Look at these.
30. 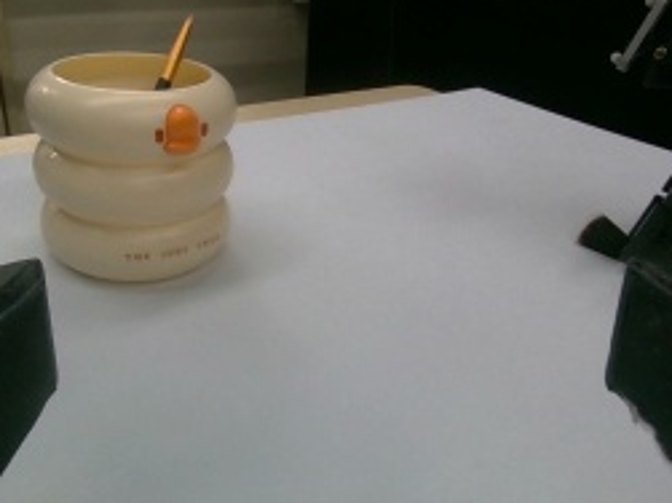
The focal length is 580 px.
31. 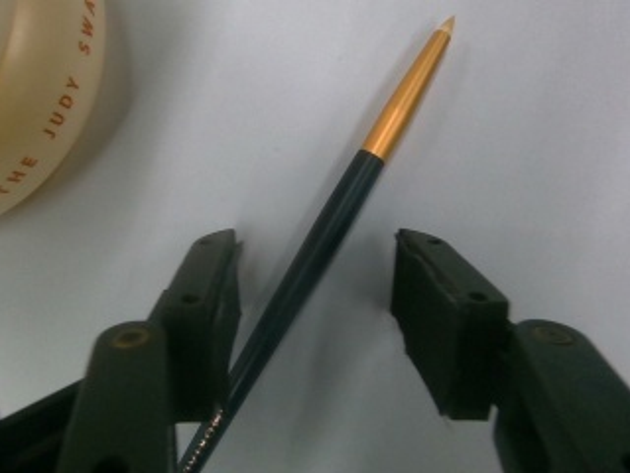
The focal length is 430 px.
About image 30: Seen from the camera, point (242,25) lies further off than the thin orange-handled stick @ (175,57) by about 145.1 centimetres.
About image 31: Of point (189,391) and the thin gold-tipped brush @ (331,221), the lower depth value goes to point (189,391).
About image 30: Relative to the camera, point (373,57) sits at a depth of 159.8 centimetres.
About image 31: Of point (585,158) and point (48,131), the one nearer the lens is point (48,131).
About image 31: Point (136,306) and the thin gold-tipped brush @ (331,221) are 5.7 centimetres apart.
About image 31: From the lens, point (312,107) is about 11.4 centimetres away.
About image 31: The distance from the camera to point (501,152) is 11.7 centimetres.
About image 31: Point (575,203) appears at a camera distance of 11.8 centimetres.
